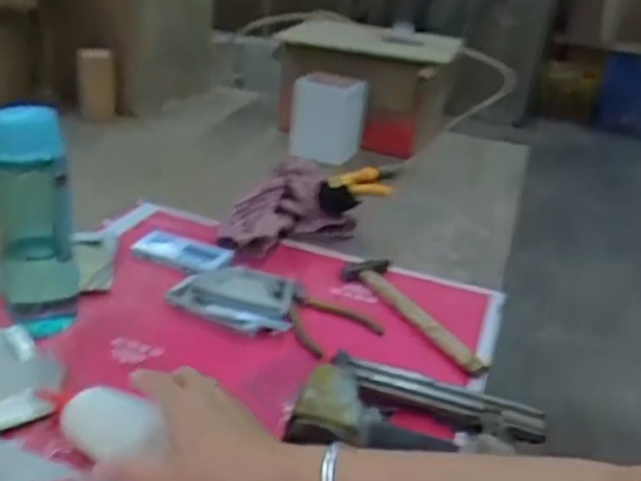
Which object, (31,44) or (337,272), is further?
(31,44)

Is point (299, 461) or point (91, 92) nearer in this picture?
point (299, 461)

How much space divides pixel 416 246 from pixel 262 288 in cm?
33.1

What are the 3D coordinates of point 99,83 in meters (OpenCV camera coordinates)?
(-0.435, -0.310, 1.326)

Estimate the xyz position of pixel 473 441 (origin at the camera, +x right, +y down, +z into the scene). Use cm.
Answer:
(13.4, 17.6, 59.0)

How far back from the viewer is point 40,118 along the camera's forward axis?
64.5 centimetres

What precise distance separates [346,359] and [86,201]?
1.211 meters

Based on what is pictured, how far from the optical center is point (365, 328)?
773 millimetres

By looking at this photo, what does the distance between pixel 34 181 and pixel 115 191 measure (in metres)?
1.032

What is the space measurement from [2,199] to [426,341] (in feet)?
1.537

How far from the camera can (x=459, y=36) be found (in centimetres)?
157.1

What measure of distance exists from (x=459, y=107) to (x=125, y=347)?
1161 millimetres

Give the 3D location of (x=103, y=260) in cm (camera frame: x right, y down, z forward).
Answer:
(-28.7, 2.7, 88.7)

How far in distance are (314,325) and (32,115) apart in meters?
0.376

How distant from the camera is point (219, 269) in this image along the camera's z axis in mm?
853

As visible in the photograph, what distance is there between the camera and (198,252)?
34.12 inches

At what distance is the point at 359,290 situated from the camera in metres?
0.857

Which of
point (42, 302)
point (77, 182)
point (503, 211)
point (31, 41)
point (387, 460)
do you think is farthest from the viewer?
point (77, 182)

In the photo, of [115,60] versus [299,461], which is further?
[115,60]

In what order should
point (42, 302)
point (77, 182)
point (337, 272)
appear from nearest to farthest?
point (42, 302)
point (337, 272)
point (77, 182)

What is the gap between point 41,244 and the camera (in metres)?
0.686

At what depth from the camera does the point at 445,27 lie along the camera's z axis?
57.27 inches

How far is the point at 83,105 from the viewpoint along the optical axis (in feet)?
4.643
